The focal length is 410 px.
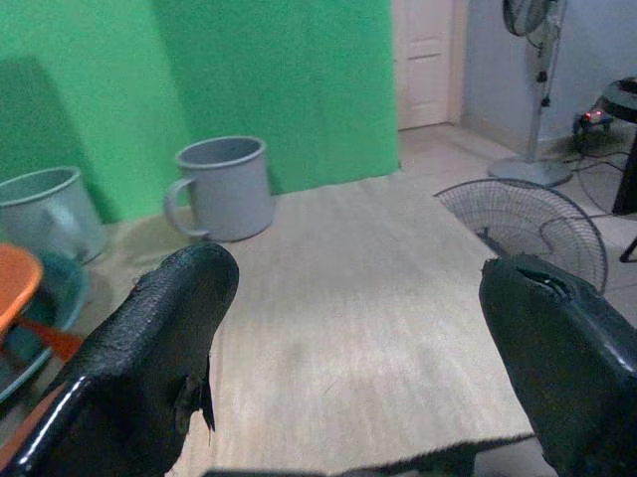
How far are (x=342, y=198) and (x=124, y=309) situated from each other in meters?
0.392

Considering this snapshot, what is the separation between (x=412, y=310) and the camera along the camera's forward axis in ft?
0.933

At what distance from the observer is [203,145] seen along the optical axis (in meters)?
0.413

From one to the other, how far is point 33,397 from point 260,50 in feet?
1.126

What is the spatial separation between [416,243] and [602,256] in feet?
2.149

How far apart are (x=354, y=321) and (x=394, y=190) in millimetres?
210

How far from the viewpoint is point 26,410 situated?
0.234m

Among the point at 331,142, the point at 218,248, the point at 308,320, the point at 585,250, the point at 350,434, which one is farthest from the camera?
the point at 585,250

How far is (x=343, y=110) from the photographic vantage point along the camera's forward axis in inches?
17.51

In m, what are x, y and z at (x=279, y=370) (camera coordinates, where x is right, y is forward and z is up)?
(-0.026, 0.252, -0.080)

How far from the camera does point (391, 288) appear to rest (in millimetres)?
308

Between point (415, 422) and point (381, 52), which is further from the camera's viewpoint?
point (381, 52)

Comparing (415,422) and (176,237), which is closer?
(415,422)

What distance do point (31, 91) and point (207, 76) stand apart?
0.168 m

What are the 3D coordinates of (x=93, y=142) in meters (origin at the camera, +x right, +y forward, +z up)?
(-0.238, 0.424, 0.102)

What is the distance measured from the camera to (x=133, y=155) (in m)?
0.436

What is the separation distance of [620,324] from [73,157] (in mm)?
488

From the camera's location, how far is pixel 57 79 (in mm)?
393

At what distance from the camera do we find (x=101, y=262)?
39.1cm

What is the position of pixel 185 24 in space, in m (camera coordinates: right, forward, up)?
(-0.129, 0.385, 0.204)

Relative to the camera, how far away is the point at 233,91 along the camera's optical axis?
420mm

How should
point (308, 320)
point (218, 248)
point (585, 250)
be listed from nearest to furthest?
point (218, 248) < point (308, 320) < point (585, 250)

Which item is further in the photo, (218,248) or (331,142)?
(331,142)
